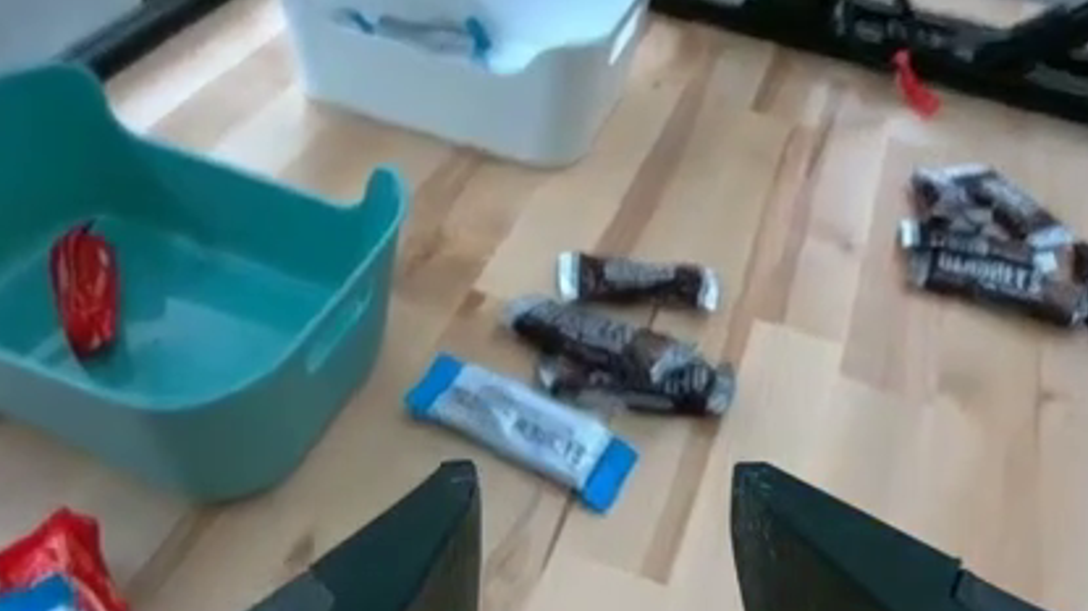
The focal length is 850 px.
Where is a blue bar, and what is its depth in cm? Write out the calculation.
Position in the image: (525, 426)
Opposite edges: (424, 376), (624, 480)
Size in the image = sqrt((624 - 424)**2 + (480 - 376)**2) = 225 px
True size ~ 9.4 cm
Distance = focal length * true size / size in the image = 850 * 9.4 / 225 = 35.5 cm
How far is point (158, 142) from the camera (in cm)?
38.4
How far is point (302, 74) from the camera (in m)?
0.498
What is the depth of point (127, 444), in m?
0.286
